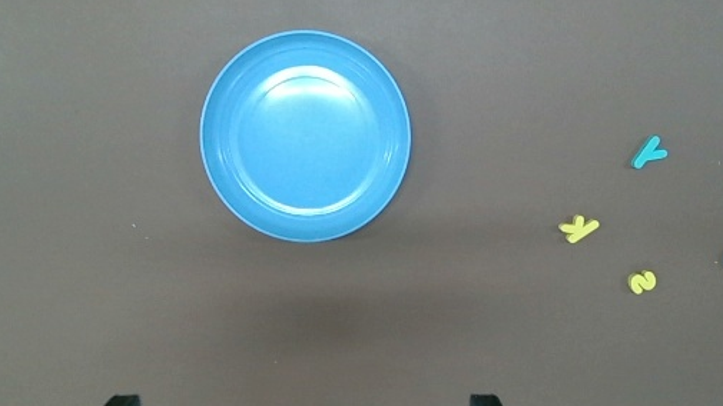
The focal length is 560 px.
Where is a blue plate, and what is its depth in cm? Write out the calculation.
Pixel: (304, 119)
Edge pixels: (305, 30), (305, 240)
Apparent span = 240 − 30 = 210 px
Real span ≈ 19.7 cm
Depth = focal length × real span ÷ apparent span = 560 × 19.7 ÷ 210 = 52.5 cm
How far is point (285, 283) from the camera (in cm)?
56.4
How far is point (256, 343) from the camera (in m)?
0.575
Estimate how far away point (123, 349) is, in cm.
58.0
